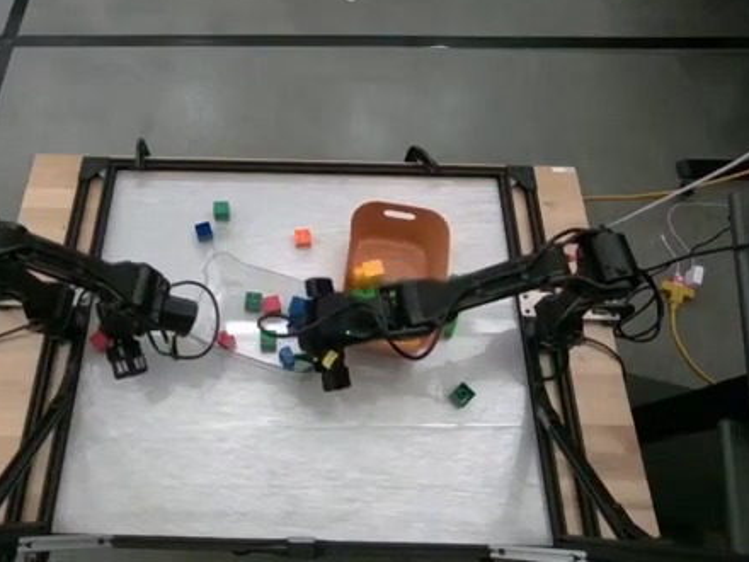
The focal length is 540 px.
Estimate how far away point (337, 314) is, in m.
0.75
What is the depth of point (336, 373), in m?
0.84
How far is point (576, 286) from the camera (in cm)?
68.1
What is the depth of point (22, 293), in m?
0.83
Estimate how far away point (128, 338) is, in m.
0.93
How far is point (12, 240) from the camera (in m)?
0.68
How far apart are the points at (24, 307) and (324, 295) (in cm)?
49.1
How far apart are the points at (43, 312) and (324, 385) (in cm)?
47.2
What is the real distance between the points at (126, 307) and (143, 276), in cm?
4.9
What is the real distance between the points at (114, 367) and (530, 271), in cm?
64.9
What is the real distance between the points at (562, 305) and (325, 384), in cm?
39.7
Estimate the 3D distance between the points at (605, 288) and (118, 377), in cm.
72.5
